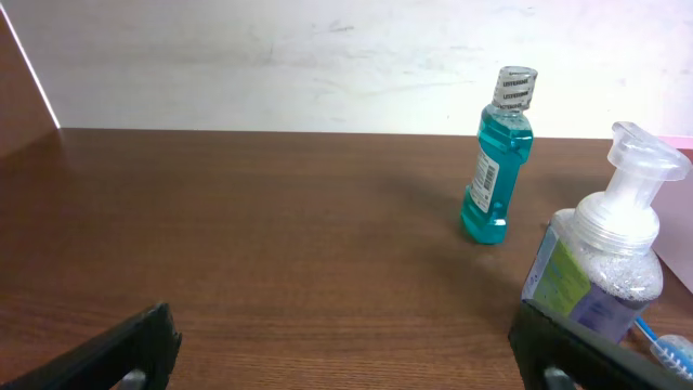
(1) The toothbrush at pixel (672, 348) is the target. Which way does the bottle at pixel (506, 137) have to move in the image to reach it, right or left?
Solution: right
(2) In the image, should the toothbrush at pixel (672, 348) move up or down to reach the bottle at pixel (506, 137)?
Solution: up
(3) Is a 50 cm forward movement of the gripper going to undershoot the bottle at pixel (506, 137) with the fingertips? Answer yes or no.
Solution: no
